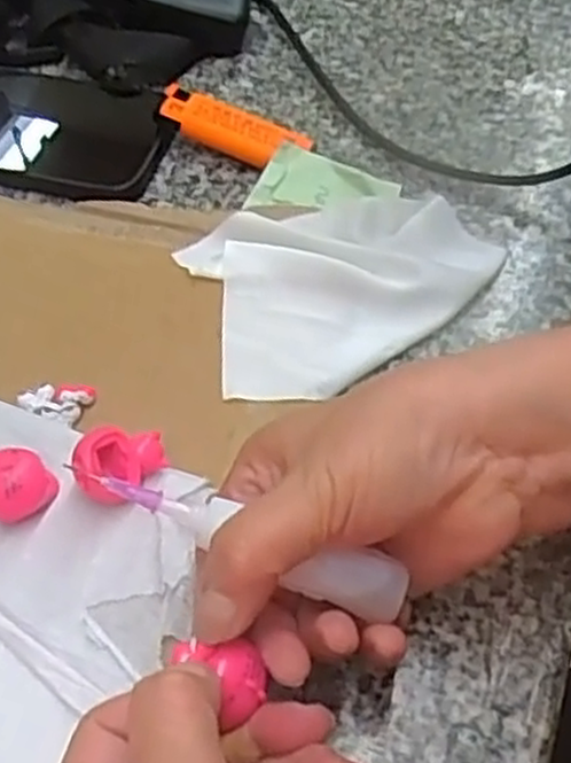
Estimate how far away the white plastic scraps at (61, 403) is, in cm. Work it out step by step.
Opposite edges: (17, 396), (81, 417)
Real span: about 2.6 cm
Span in the image = sqrt((81 - 17)^2 + (417 - 396)^2) = 67 px
Focal length: about 890 px
Depth = focal length * real span / span in the image = 890 * 2.6 / 67 = 34.5 cm
